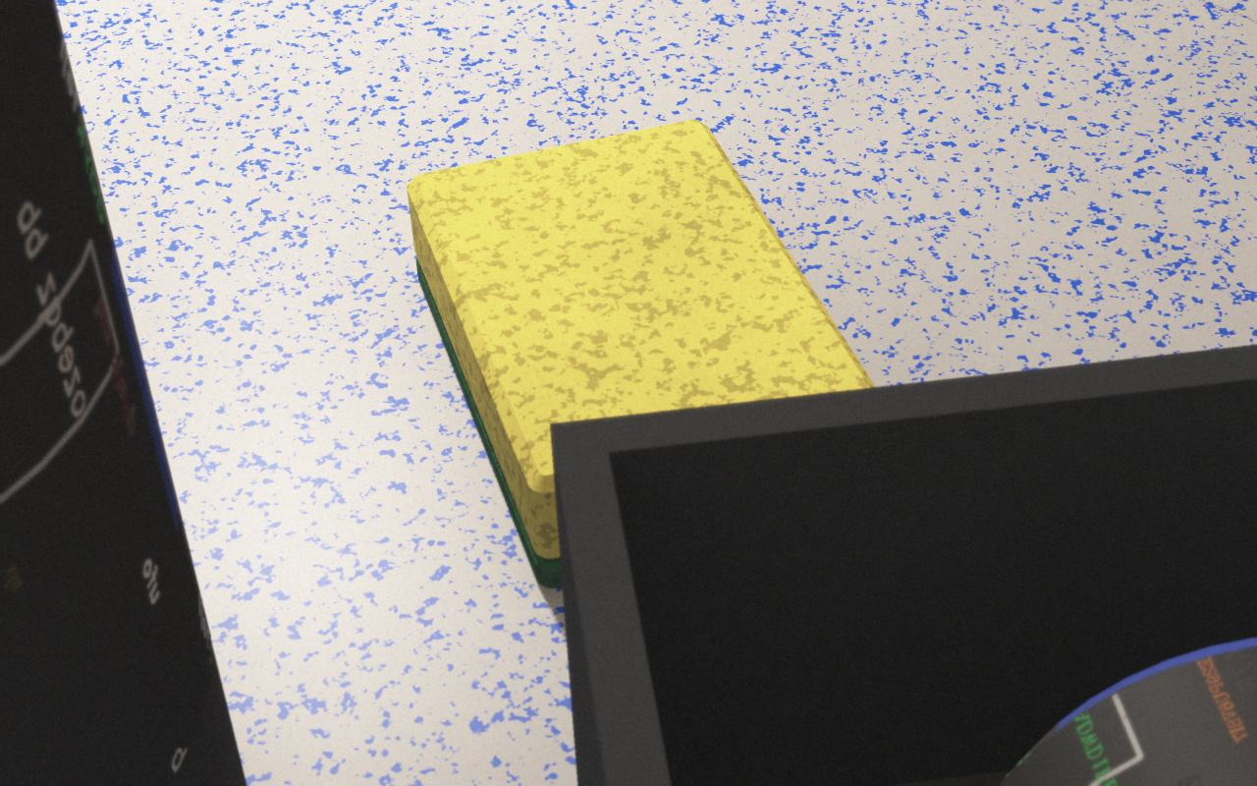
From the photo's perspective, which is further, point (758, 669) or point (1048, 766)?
point (758, 669)

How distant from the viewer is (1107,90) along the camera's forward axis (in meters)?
0.442

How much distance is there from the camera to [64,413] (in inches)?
8.31

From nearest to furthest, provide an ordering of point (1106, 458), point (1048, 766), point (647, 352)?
point (1048, 766)
point (1106, 458)
point (647, 352)

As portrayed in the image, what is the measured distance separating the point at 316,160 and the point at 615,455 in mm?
206

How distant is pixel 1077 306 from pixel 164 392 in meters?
0.175

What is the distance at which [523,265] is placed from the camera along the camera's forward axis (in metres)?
0.358

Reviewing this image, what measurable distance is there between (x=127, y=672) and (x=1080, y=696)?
0.134 m

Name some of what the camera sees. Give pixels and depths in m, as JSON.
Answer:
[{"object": "sponge", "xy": [611, 299], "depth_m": 0.349}]

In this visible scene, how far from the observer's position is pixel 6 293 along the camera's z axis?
0.197m

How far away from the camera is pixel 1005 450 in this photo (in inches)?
9.92

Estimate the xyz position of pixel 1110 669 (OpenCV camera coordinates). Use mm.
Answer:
(68, 39, 283)

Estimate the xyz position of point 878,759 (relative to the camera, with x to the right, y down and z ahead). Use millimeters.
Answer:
(36, 53, 289)

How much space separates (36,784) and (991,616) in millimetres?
126

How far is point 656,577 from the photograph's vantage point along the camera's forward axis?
0.848ft

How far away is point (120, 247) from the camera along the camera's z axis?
408 millimetres

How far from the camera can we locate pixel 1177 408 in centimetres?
25.1

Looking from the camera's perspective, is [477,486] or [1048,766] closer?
[1048,766]
